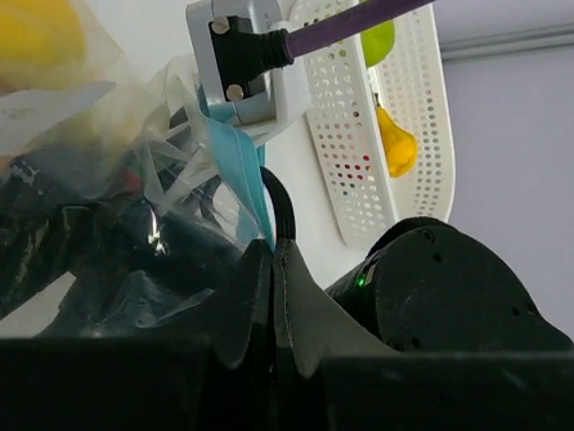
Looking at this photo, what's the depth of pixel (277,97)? 14.6 cm.
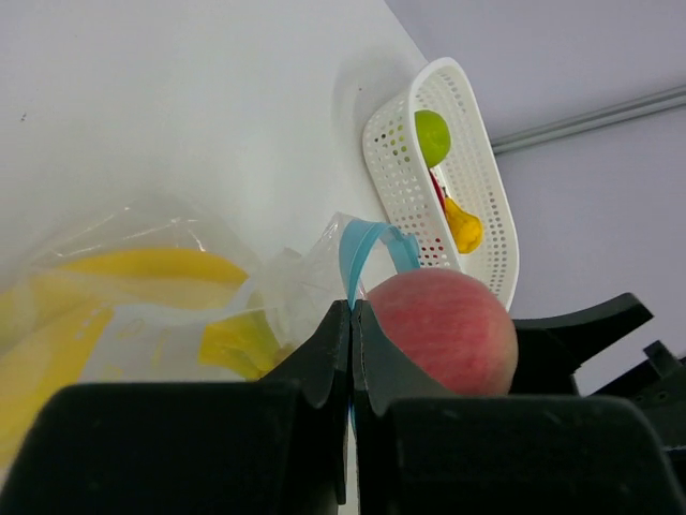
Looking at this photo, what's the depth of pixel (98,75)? 27.5 cm.
